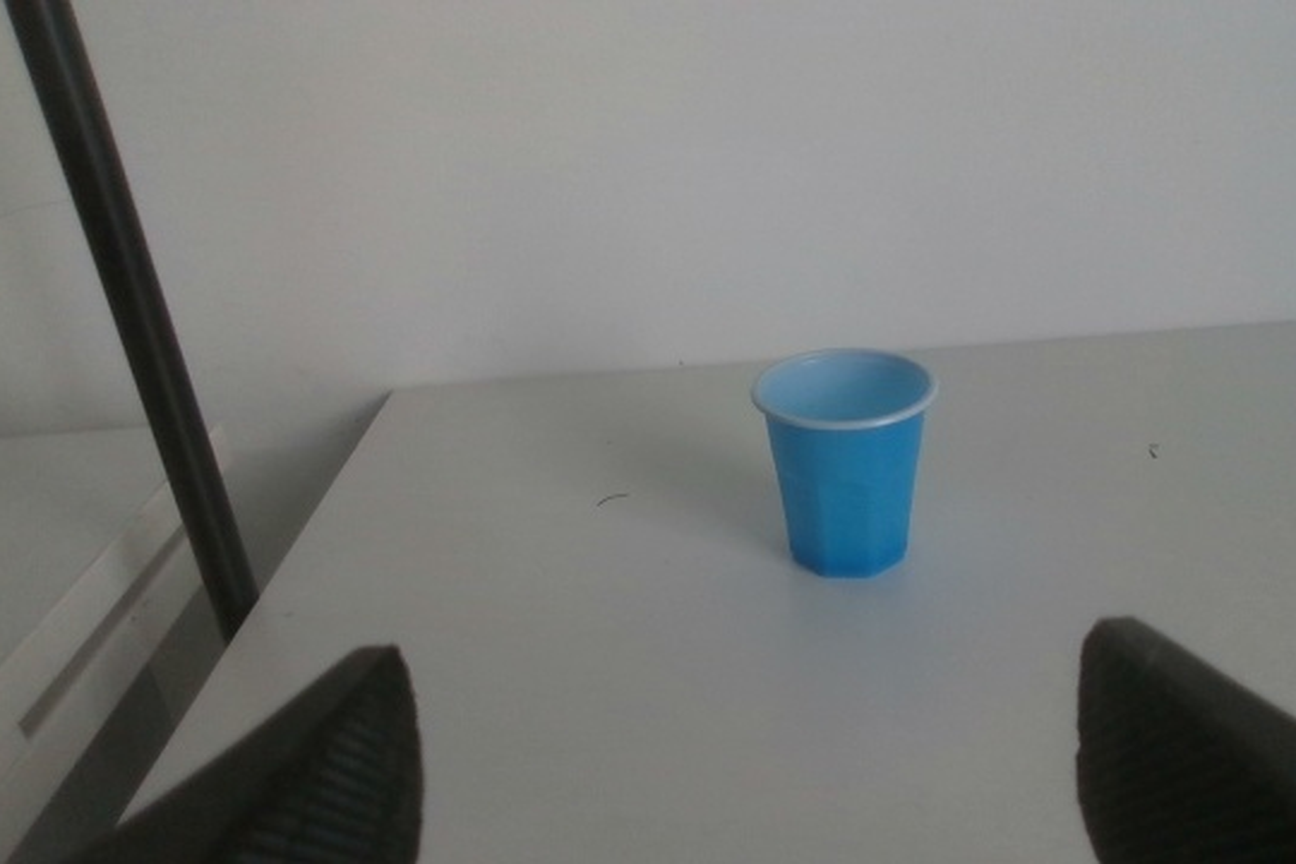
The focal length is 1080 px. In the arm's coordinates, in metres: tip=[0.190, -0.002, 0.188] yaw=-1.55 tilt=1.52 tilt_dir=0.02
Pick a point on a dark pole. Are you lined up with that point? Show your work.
Dark pole: at (133, 313)
Where the gripper would land if lowered vertically: below the image
Offset right in the image ≈ -0.219 m
Offset up in the image ≈ 0.286 m
Image right, in the arm's axes = (cos(yaw), sin(yaw)) = (cos(-1.55), sin(-1.55)) = (0.021, -1.000)
Image up, in the arm's axes = (-sin(yaw), cos(yaw)) = (1.000, 0.021)
Move = offset right × image right + offset up × image up = -0.219 × (0.021, -1.000) + 0.286 × (1.000, 0.021) = (0.281, 0.225) m
Goal = tip + move = (0.190, -0.002) + (0.281, 0.225) = (0.471, 0.223) m
Length of the move = √(0.281² + 0.225²) = 0.360 m
Lined up (within 0.02 m)? 0.360 ≥ 0.02, so no
